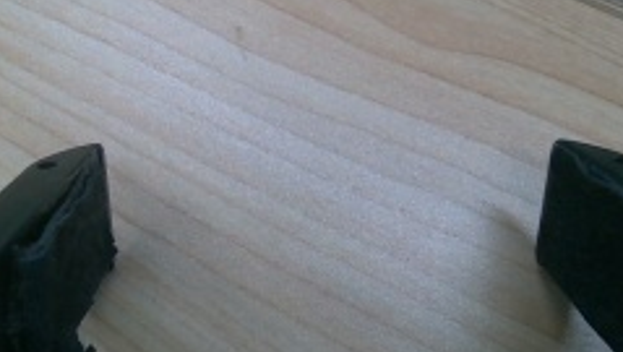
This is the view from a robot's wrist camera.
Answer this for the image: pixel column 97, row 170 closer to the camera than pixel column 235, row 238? Yes
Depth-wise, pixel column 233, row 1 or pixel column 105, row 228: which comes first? pixel column 105, row 228
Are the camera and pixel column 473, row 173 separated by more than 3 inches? Yes
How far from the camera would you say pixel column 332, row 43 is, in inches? 4.9
